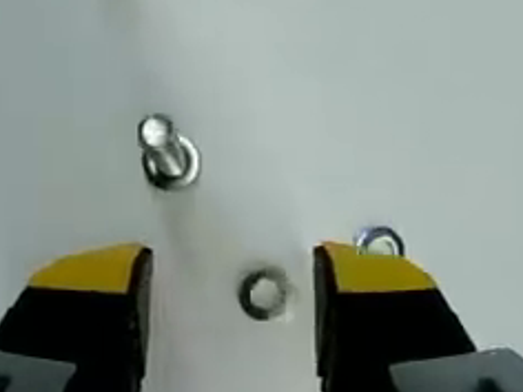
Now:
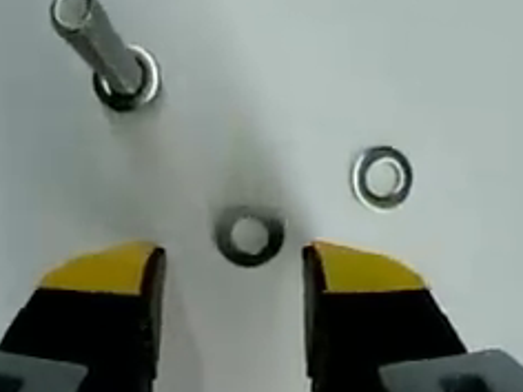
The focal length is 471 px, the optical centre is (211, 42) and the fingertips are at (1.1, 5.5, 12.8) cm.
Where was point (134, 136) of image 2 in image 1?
[172, 210]
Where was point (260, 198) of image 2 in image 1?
[275, 260]
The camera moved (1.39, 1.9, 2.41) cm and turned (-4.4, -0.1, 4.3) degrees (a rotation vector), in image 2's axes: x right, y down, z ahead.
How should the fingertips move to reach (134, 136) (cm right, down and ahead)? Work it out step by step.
Same point in image 1: (172, 210)
Lens distortion: small
With the camera's turn undone = (172, 210) rotated by (4.4, 0.1, -4.3) degrees = (185, 173)
Shift in x = 185 - 134 = 51 px
Pixels from centre = 185 - 211 = -26 px
Depth = (focal length · move right - pixels from centre · move ahead) / shift = (471 · 1.39 - (-26) · 2.41) / 51 = (654.69 - (-62.66)) / 51 = 717.35 / 51 = 14.1 cm
Right of the camera = (x - centre x) · depth / focal length = (134 - 211) · 14.1 / 471 = -2.3 cm
Down from the camera = (y - centre y) · depth / focal length = (136 - 42) · 14.1 / 471 = 2.8 cm
Offset = (right, down, depth) - fingertips = (-2.3, 2.8, 14.1) - (1.1, 5.5, 12.8) = (-3.4, -2.7, 1.3) cm
Would the fingertips close on that exact spot? no
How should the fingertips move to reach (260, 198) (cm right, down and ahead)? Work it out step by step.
Same point in image 1: (275, 260)
Lens distortion: too large to triangulate
Depth by eye ≈ 13.1 cm
Right of the camera ≈ 1.4 cm
Down from the camera ≈ 4.5 cm
Offset = (right, down, depth) - fingertips = (1.4, 4.5, 13.1) - (1.1, 5.5, 12.8) = (0.3, -1.0, 0.3) cm
Would the fingertips close on that exact spot? yes
